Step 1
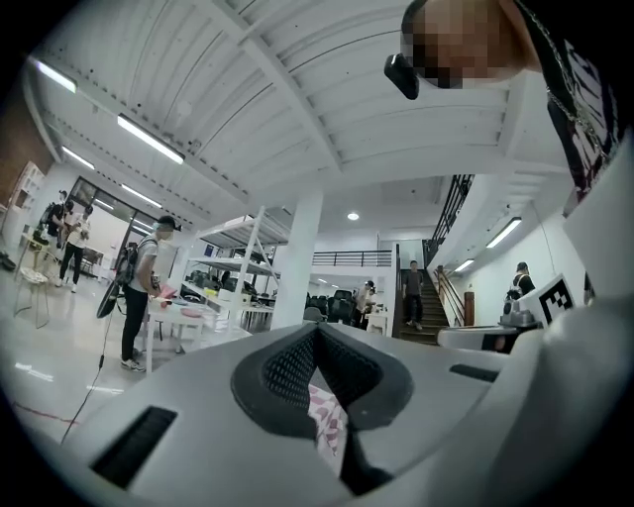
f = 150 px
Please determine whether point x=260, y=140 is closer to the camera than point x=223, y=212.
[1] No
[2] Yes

2

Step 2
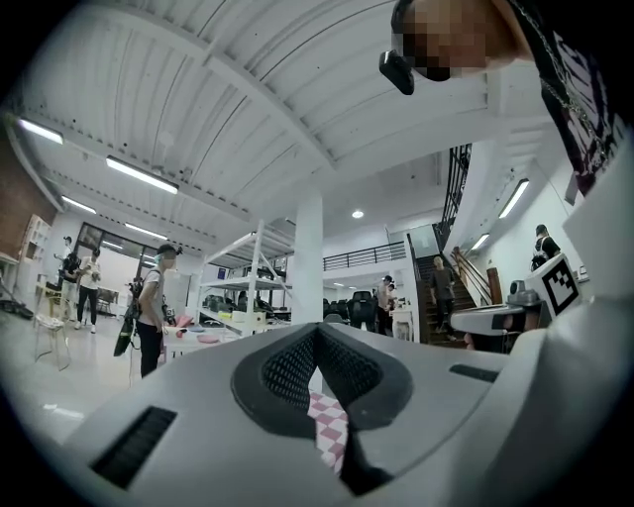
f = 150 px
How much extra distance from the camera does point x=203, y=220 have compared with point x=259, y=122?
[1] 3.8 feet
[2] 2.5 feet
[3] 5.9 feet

3

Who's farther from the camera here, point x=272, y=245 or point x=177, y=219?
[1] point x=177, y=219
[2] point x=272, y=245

1

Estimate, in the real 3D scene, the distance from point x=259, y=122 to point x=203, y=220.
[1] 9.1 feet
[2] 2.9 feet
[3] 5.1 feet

1

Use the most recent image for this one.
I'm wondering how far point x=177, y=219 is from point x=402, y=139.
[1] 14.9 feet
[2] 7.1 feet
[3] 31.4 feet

1

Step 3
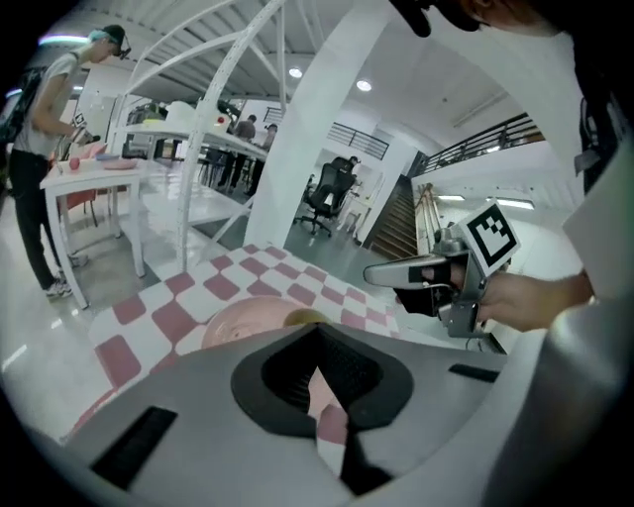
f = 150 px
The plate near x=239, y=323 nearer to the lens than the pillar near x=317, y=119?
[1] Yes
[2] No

1

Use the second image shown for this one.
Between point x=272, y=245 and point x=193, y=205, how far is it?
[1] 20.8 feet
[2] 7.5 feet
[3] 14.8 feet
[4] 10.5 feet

2

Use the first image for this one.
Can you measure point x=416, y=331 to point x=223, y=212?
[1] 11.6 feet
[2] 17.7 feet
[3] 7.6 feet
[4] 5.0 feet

2

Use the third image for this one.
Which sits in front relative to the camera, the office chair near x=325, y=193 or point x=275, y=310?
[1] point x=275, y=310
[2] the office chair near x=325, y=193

1

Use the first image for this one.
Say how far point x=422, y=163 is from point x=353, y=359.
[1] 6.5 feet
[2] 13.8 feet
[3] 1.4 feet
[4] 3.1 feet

1

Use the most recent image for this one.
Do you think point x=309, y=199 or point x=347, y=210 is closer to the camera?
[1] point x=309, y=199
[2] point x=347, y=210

1

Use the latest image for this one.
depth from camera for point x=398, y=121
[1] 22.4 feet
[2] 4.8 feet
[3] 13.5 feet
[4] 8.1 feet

3

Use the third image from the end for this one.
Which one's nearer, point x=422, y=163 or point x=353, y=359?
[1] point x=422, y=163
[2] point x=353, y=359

2

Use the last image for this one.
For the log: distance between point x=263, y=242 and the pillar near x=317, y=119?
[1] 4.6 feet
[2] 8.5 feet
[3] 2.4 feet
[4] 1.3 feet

3

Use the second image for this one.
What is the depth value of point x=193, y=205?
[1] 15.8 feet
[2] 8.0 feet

2

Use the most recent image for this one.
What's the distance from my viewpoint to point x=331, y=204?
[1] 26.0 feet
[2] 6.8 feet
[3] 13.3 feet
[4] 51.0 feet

2

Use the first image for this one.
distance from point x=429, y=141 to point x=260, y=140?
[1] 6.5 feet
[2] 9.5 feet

1

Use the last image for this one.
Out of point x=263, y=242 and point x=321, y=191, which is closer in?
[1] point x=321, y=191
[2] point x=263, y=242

2

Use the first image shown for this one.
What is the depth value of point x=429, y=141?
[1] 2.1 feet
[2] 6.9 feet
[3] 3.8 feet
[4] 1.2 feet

3

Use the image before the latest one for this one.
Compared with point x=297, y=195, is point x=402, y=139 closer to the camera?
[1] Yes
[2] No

1

